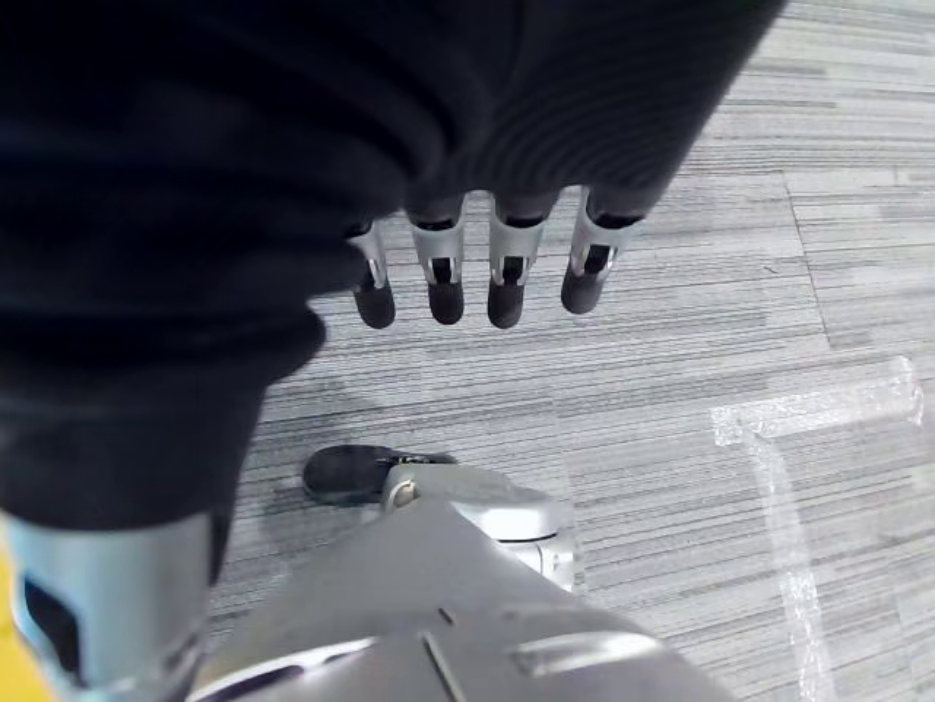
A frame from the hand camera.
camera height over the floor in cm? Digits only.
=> 60.0
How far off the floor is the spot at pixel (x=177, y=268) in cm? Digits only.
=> 54.5
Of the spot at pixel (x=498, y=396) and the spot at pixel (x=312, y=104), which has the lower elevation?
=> spot at pixel (x=498, y=396)
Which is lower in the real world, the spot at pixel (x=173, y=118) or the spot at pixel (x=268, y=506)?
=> spot at pixel (x=268, y=506)
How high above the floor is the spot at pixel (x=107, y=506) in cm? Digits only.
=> 53.1
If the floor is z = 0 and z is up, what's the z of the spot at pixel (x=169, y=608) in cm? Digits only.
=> 52.0
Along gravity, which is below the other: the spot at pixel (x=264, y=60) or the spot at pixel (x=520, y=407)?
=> spot at pixel (x=520, y=407)
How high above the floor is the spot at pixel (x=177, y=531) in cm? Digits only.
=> 52.6
